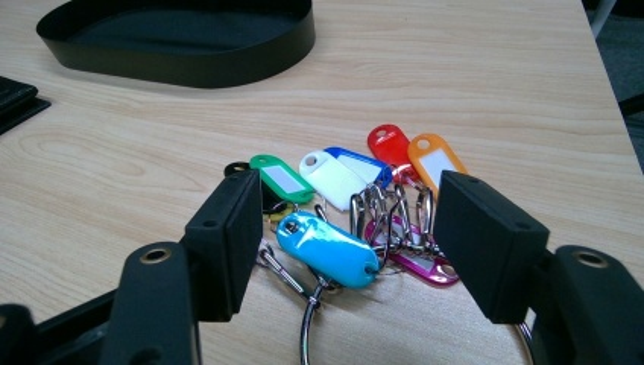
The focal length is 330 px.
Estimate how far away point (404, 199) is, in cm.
17.0
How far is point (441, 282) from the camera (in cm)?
14.6
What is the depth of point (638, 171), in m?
0.177
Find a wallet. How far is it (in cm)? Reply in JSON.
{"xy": [20, 105], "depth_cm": 26.8}
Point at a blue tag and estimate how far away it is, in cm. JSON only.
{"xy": [339, 254], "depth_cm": 14.3}
